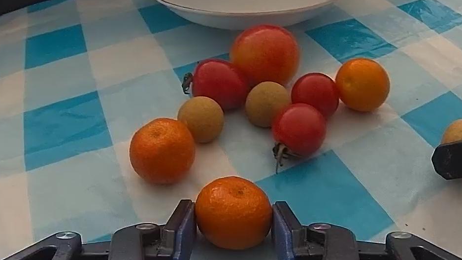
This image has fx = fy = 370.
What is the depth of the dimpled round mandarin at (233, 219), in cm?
15.2
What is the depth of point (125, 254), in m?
0.088
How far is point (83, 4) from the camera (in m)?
0.345
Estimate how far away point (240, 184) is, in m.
0.148
